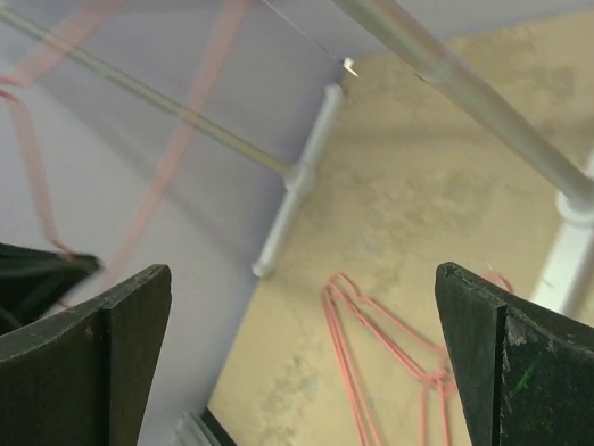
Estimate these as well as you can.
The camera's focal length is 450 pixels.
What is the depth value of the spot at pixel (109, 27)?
The depth at the spot at pixel (109, 27) is 67.2 cm.
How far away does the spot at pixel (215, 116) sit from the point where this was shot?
The depth of the spot at pixel (215, 116) is 77.9 cm.
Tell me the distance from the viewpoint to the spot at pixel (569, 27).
The spot at pixel (569, 27) appears at a camera distance of 51.7 cm.
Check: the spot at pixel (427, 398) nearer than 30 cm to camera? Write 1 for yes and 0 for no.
0
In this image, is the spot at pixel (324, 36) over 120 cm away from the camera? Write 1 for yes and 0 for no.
0
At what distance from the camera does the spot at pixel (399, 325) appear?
Relative to the camera, the spot at pixel (399, 325) sits at a depth of 54.6 cm.
